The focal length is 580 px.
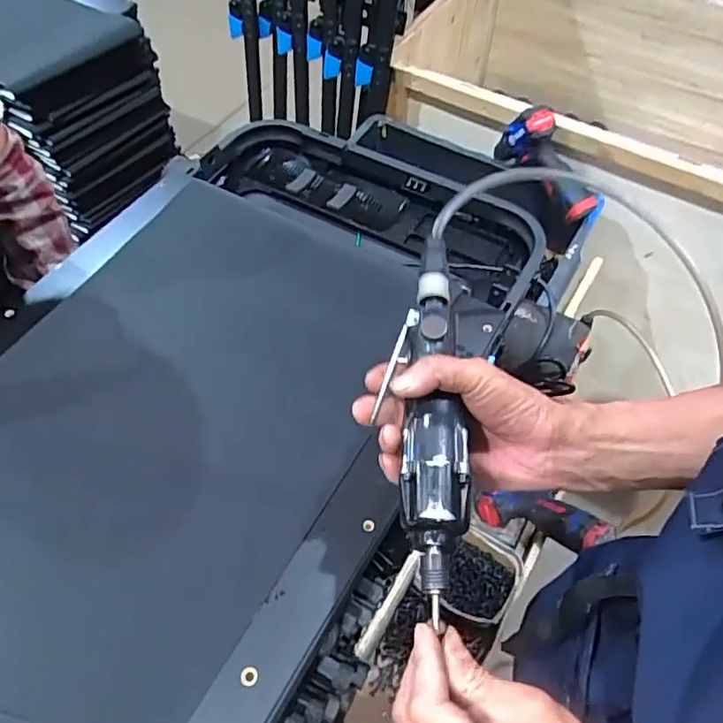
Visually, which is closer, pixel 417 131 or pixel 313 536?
pixel 313 536

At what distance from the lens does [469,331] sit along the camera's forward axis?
0.645 metres

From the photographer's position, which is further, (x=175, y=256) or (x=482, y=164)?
(x=482, y=164)

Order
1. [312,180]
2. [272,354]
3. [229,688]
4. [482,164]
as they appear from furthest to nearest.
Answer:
[482,164], [312,180], [272,354], [229,688]

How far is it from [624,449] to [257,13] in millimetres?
1181

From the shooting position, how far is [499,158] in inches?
43.47

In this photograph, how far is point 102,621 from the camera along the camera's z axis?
487 millimetres

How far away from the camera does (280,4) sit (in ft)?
3.688

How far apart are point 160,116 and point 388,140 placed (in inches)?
37.02

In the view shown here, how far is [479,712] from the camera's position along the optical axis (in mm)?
322

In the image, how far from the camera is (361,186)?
0.854 meters

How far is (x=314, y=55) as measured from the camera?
1.188 metres

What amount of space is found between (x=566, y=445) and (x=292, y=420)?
1.000 feet

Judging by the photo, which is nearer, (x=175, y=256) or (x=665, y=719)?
(x=665, y=719)

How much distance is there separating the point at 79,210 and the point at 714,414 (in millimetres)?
1702

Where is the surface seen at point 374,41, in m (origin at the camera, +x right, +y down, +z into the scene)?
(0.025, -0.621, 1.130)

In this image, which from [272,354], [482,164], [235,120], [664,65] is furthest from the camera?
[235,120]

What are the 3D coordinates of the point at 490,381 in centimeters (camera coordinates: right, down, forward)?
(8.6, 1.3, 38.8)

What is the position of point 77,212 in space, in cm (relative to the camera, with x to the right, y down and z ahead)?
(-81.0, -42.4, 166.1)

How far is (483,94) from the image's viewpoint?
1.085 m

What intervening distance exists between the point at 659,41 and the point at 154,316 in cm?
146.6

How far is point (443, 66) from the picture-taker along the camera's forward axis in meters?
1.539

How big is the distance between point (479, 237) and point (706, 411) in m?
0.445
